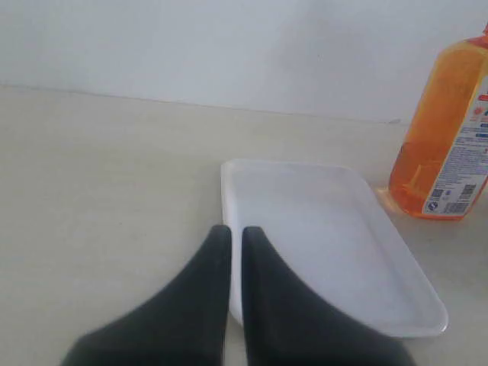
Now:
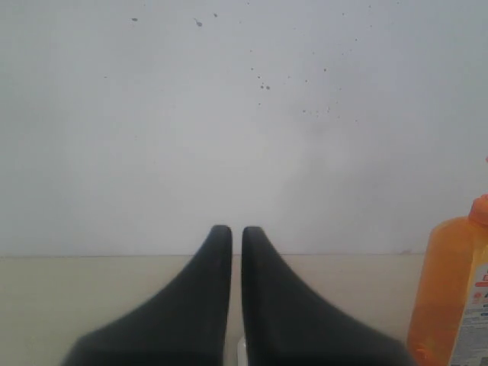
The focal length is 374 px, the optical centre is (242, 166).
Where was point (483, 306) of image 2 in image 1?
[481, 125]
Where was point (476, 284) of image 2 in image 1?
[479, 98]
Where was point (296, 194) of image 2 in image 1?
[293, 43]
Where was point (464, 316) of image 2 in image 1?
[459, 135]
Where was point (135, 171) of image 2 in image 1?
out of view
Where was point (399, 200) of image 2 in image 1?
[399, 63]
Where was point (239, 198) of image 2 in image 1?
[232, 42]
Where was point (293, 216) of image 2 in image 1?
[287, 71]
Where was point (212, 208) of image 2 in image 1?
[201, 51]
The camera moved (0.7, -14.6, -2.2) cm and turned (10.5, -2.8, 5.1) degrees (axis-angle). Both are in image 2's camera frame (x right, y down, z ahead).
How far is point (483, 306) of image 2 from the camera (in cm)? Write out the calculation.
Same point in image 1: (481, 125)
Lens distortion: small
With the camera's turn undone = (481, 125) rotated by (-10.5, 2.8, -5.1) degrees = (504, 171)
Disparity in y = 171 - 306 = -135 px
Pixels from centre = 171 - 166 = 5 px
Depth = (focal length * move down - pixels from centre * move ahead) / disparity = (374 * (-14.6) - 5 * (-2.2)) / (-135) = (-5460.4 - (-11)) / (-135) = -5449.4 / (-135) = 40.4 cm
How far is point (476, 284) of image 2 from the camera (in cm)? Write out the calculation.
Same point in image 1: (479, 98)
Lens distortion: small
With the camera's turn undone = (479, 98) rotated by (-10.5, 2.8, -5.1) degrees = (496, 144)
Disparity in y = 144 - 284 = -140 px
Pixels from centre = 144 - 166 = -22 px
Depth = (focal length * move down - pixels from centre * move ahead) / disparity = (374 * (-14.6) - (-22) * (-2.2)) / (-140) = (-5460.4 - 48.4) / (-140) = -5508.8 / (-140) = 39.3 cm
